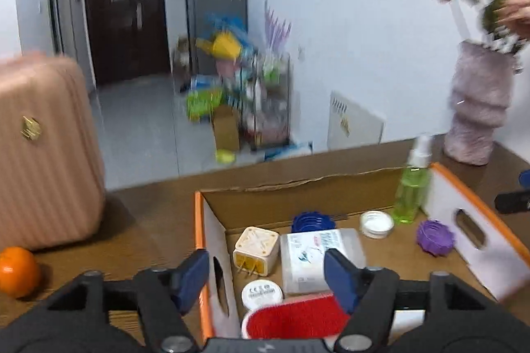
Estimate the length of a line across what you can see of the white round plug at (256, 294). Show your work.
Physical span ~ 4.1 cm
Edge pixels: (241, 299), (280, 288)
Apparent span = sqrt((280 - 241)**2 + (299 - 288)**2) = 41 px
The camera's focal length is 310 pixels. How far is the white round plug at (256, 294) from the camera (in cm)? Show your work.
Depth = focal length * physical span / apparent span = 310 * 4.1 / 41 = 31.0 cm
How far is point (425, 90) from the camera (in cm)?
89.9
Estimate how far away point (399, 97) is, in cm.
103.9
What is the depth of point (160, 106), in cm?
309.5
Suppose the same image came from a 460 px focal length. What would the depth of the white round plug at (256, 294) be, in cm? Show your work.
Depth = focal length * physical span / apparent span = 460 * 4.1 / 41 = 46.0 cm
